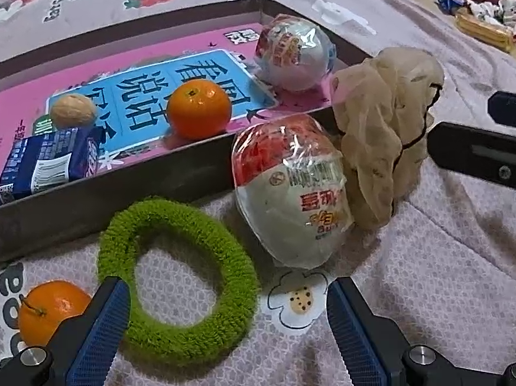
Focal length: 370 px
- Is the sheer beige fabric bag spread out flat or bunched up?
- It is bunched up.
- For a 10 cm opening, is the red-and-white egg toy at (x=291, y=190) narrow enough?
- Yes
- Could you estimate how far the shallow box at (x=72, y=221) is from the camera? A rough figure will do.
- Maybe 18 cm.
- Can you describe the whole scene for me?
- A shallow tray sits on a patterned cloth, holding a book or printed sheet with large Chinese characters, an orange, a walnut-like object, a blue packet and a wrapped round item. Around the tray are another orange, a fuzzy ring, a wrapped egg-shaped item and some sheer beige fabric. Dark gripper parts show at the bottom and right edges.
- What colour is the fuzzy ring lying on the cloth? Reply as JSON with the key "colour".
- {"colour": "green"}
